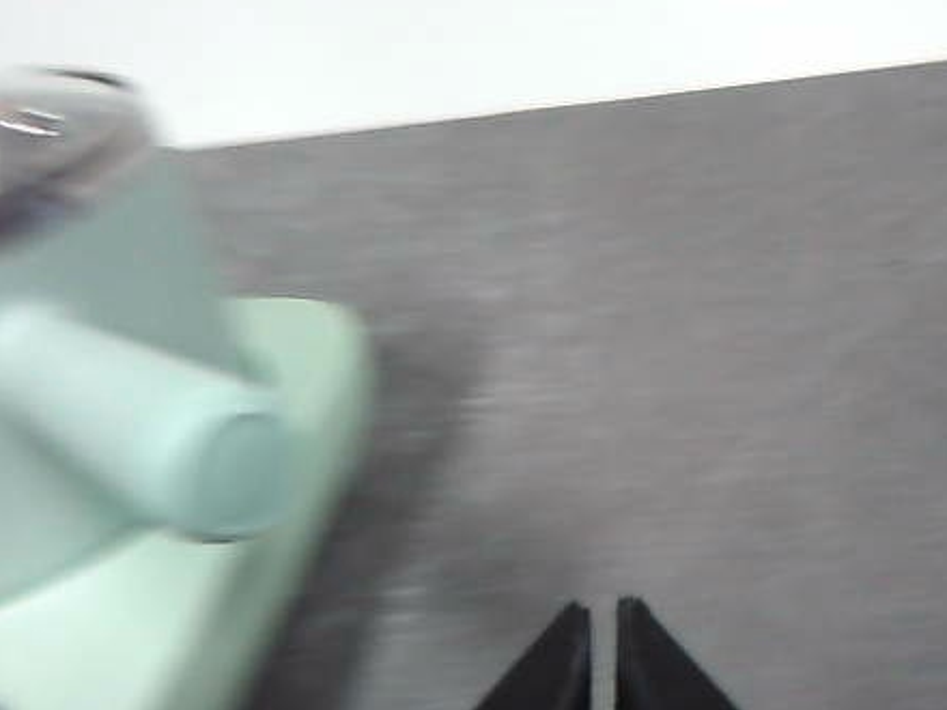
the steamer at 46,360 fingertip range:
6 in.
